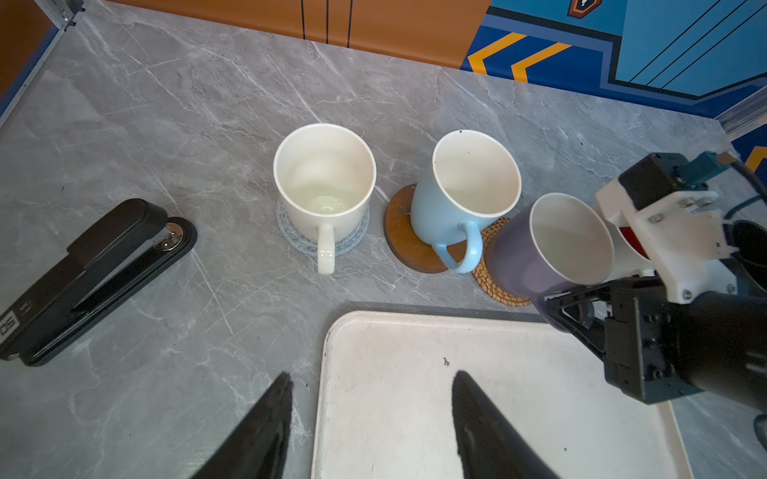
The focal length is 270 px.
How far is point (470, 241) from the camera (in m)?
0.222
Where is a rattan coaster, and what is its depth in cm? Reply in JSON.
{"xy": [485, 278], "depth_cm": 32.1}
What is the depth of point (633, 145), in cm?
46.4
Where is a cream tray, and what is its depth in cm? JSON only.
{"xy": [408, 407], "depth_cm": 26.1}
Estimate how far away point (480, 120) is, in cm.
42.3
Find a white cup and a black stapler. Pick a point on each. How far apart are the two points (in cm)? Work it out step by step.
White cup: pixel (324, 183), depth ≈ 29.0 cm
Black stapler: pixel (91, 274), depth ≈ 21.7 cm
Difference in the image plane ≈ 19.3 cm
Depth difference = 29.0 − 21.7 = 7.3 cm
Distance = √(difference in the image plane² + depth difference²) = √(19.3² + 7.3²) = 20.6 cm
